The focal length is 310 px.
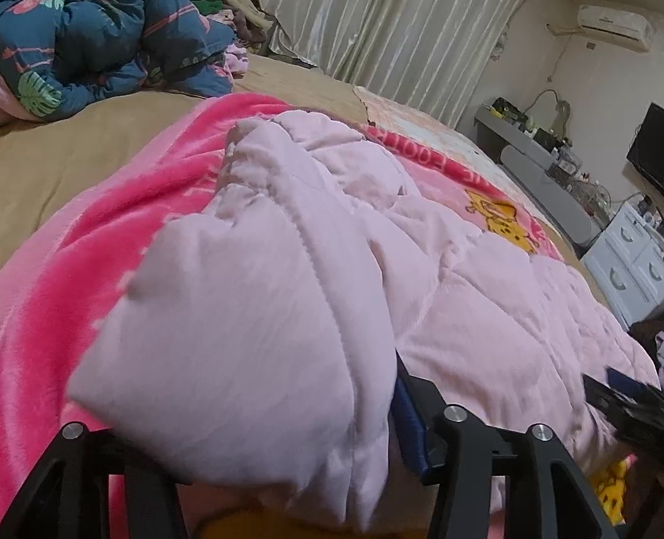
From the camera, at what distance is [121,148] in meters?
0.365

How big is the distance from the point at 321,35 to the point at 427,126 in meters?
1.641

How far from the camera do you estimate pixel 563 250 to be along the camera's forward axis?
0.789 meters

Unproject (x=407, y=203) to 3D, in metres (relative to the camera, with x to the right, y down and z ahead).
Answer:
(0.054, -0.047, 0.215)

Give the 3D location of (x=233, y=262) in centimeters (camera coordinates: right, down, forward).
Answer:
(-2.4, -0.2, 7.6)

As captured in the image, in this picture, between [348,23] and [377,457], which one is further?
[348,23]

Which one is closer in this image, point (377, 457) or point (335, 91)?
point (377, 457)

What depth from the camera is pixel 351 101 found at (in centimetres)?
108.6

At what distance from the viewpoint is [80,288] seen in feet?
0.551

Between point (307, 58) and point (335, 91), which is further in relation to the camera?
point (307, 58)

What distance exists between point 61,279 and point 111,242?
0.198 feet

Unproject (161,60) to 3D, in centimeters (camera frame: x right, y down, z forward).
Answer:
(-39.4, -50.9, 54.5)

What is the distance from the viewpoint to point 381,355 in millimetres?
87

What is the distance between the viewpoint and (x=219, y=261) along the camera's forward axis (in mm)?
74

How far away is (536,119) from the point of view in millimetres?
2276

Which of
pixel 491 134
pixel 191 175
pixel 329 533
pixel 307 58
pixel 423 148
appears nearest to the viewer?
pixel 329 533

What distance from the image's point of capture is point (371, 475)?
0.078 metres

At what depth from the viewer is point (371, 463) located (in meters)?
0.079

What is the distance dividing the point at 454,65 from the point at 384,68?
0.662 meters

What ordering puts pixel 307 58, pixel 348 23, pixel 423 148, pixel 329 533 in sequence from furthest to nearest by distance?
pixel 307 58 → pixel 348 23 → pixel 423 148 → pixel 329 533

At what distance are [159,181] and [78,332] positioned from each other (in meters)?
0.195

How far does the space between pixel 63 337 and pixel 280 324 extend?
169 mm

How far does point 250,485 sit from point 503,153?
273.1cm
